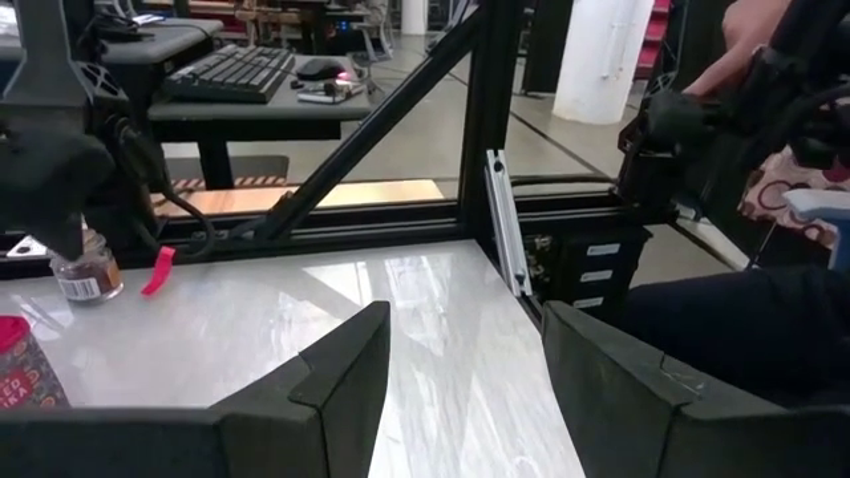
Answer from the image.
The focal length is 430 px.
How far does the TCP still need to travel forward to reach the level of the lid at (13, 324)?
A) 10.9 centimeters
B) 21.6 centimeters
A
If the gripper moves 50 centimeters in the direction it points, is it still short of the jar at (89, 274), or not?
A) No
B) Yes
A
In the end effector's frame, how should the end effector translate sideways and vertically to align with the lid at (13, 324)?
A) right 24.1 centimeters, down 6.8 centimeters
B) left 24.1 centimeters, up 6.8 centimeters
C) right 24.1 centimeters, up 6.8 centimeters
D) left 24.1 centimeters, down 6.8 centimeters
D
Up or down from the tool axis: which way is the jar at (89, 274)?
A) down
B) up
A
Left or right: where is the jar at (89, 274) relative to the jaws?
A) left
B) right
A
